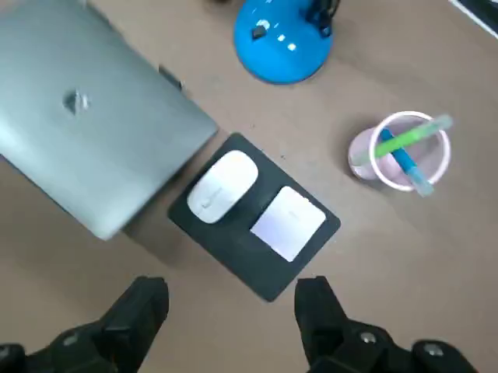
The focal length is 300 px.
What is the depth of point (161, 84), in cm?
38.3
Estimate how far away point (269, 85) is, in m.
0.41
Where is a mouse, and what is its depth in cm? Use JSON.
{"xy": [223, 187], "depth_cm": 39.4}
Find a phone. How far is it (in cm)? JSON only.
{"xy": [288, 221], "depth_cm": 40.8}
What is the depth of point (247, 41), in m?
0.40
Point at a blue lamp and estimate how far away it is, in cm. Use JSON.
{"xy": [280, 38], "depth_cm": 39.7}
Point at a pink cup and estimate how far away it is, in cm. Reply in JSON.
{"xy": [363, 154], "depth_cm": 35.1}
